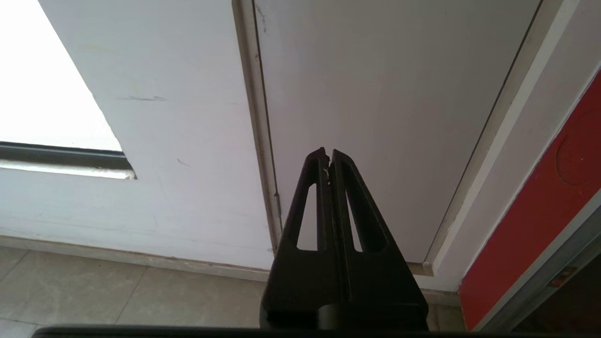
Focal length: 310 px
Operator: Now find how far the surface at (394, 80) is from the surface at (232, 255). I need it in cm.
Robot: about 83.2 cm
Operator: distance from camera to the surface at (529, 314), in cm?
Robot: about 74.7 cm
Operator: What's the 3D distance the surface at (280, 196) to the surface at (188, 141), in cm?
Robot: about 30.1 cm
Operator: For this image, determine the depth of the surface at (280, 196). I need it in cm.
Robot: about 91.0 cm
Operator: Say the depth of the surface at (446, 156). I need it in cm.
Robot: about 72.2 cm
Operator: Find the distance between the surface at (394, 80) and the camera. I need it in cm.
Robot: about 62.1 cm
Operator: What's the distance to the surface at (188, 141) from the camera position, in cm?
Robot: about 78.3 cm
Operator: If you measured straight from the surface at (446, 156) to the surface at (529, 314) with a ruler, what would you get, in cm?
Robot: about 44.5 cm
